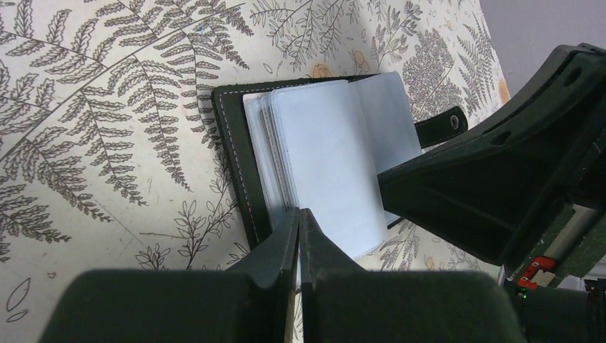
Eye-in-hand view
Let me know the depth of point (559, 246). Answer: Point (559, 246) sits about 13.0 centimetres away.
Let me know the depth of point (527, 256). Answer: Point (527, 256) sits about 13.7 centimetres away.
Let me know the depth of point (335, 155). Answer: Point (335, 155) sits about 16.3 centimetres away.
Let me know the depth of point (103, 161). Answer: Point (103, 161) sits about 10.8 centimetres away.
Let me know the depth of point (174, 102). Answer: Point (174, 102) sits about 12.6 centimetres away.
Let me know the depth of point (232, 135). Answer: Point (232, 135) sits about 13.5 centimetres away.
